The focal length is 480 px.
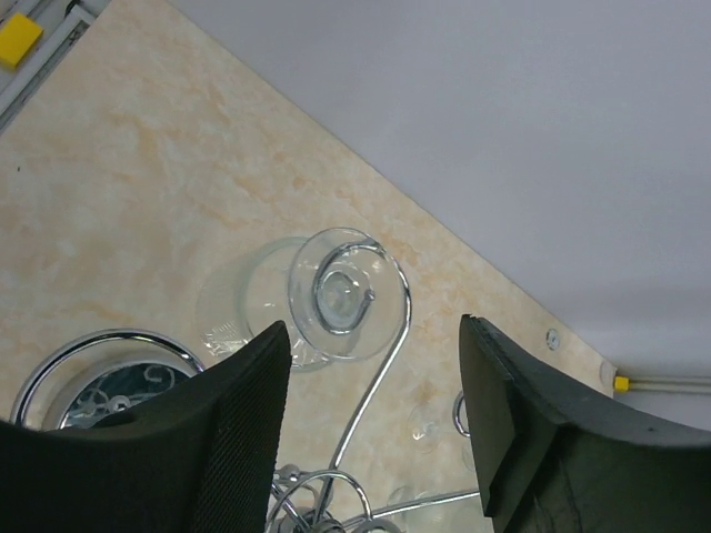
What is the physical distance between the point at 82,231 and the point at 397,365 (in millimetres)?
406

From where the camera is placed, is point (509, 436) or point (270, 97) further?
point (270, 97)

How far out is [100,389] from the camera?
0.430 metres

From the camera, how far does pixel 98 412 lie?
1.389 ft

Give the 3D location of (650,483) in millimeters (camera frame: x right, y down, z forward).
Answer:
(32, 23, 49)

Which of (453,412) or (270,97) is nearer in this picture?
(270,97)

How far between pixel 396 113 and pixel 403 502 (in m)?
0.500

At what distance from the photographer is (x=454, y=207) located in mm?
701

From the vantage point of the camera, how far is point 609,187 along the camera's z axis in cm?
56.0

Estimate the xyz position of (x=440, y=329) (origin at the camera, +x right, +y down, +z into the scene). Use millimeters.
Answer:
(128, 94, 716)

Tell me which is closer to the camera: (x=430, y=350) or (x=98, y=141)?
(x=98, y=141)

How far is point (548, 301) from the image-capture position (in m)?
0.867

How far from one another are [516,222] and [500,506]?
0.629 meters

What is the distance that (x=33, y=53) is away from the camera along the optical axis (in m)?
0.473

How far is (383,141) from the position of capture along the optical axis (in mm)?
624

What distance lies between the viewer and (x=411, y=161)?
0.643m

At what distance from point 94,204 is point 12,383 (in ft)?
0.554
